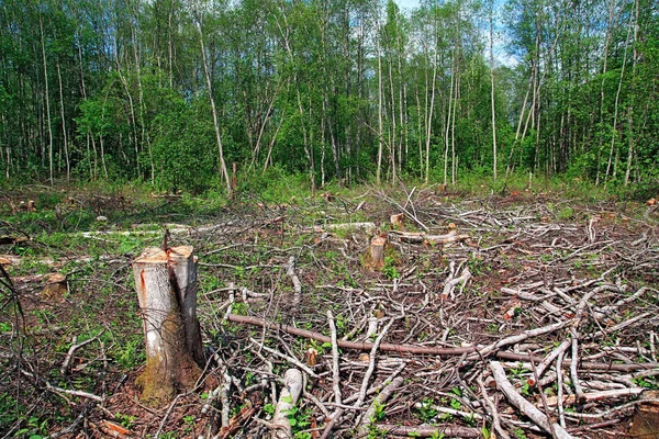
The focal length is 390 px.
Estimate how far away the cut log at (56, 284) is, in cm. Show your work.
Edges: (54, 272), (54, 299)
Actual size ≈ 29.8 cm
Size in pixels = 299 − 272 = 27 px
Distance from the camera = focal length × actual size / size in pixels = 390 × 29.8 / 27 = 430.4 cm
